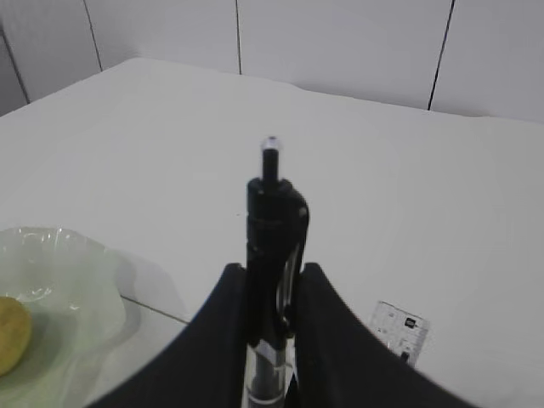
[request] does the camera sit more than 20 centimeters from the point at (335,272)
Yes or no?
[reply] Yes
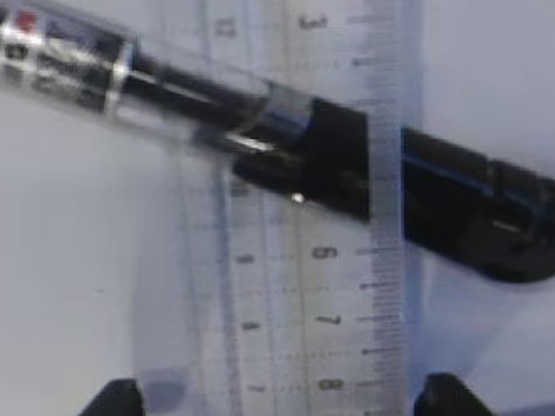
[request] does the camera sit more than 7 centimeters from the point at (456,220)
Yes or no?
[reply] Yes
